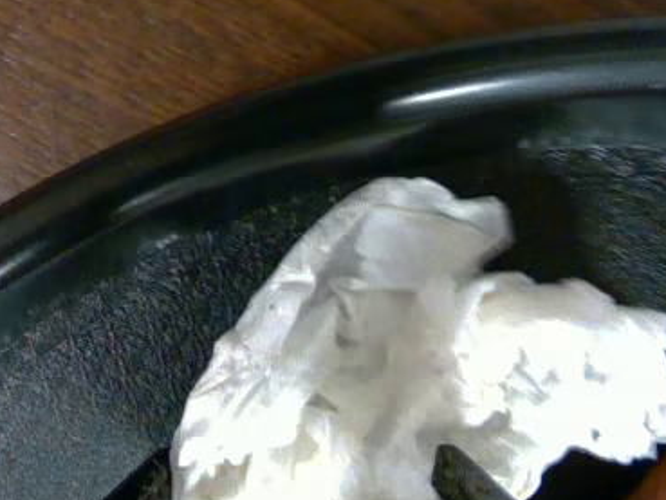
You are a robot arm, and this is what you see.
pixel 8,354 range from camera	0.09 meters
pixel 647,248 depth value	0.10 meters
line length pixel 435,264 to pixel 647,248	0.04 meters
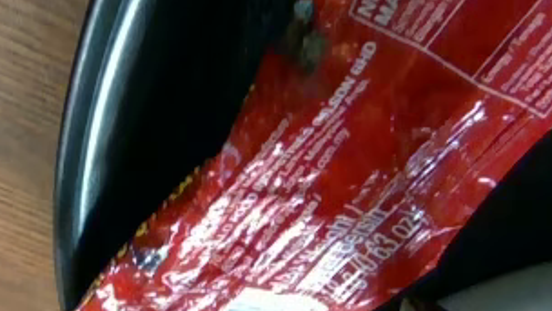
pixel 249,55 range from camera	0.09 meters
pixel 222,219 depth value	0.09 meters
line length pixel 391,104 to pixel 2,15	0.07 meters
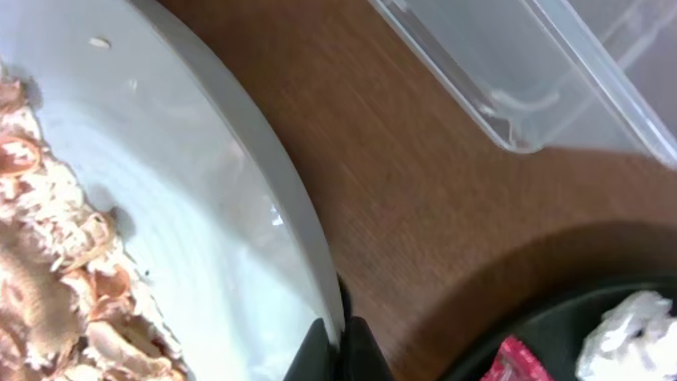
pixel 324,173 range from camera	0.23 meters
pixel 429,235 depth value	0.25 meters
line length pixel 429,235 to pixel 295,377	0.19 meters
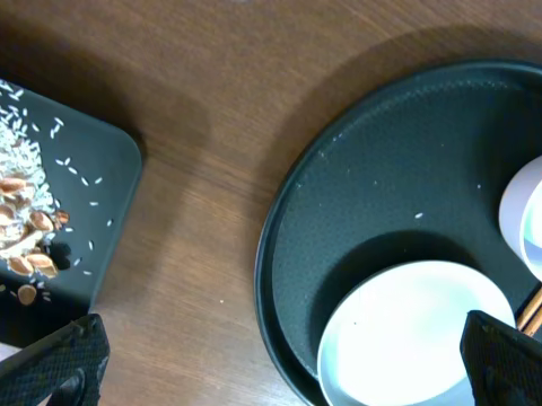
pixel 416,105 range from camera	0.29 meters
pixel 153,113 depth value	0.29 meters
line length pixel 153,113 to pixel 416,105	0.21 meters
